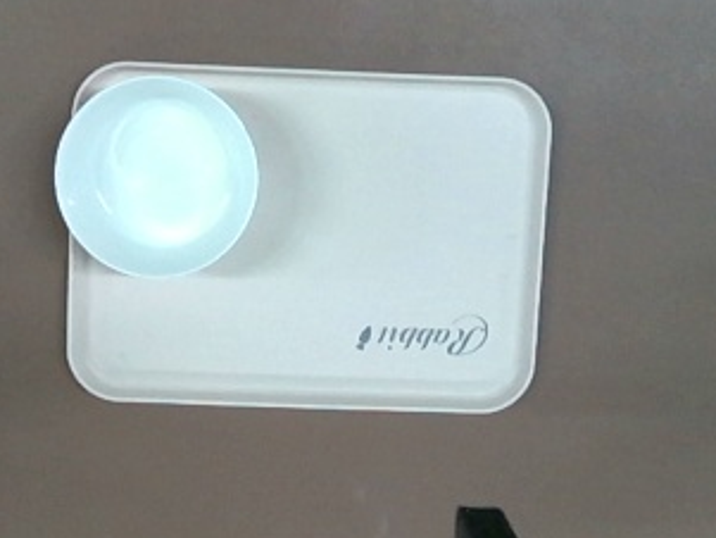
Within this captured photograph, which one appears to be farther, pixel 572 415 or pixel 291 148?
pixel 572 415

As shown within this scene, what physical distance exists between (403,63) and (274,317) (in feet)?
0.606

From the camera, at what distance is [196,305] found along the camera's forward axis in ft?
1.968

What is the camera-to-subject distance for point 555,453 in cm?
65.3

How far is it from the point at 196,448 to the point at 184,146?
0.203 metres

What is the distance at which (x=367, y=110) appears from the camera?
23.31 inches

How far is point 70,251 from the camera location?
0.581m

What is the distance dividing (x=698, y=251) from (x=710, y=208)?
0.096ft

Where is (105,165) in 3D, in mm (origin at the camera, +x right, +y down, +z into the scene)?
(-155, -63, 553)

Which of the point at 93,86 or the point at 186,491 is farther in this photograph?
the point at 186,491

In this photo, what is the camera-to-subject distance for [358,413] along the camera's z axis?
0.629m

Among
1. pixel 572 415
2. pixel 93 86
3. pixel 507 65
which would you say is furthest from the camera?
pixel 572 415

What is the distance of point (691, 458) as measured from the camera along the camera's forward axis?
66.7 centimetres

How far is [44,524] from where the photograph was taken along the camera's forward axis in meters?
0.613

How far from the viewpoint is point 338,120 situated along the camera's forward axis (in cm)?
59.1

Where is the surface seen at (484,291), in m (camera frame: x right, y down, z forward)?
(0.081, 0.014, 0.625)

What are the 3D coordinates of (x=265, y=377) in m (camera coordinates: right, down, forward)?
(-0.062, 0.071, 0.615)

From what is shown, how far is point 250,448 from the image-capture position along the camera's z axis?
623mm

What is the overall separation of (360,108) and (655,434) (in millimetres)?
298

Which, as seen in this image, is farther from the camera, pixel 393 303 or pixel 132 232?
pixel 393 303

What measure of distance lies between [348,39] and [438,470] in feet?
0.960

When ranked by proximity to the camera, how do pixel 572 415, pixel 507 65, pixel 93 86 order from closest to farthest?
pixel 93 86 → pixel 507 65 → pixel 572 415

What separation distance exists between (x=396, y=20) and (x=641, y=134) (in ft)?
0.583
